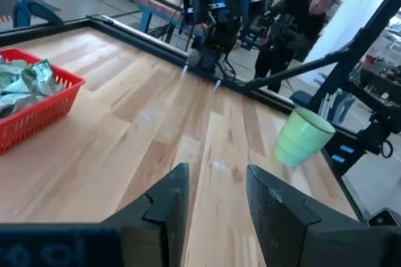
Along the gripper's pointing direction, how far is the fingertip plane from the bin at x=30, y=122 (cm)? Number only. 16.7
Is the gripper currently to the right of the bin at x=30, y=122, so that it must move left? yes
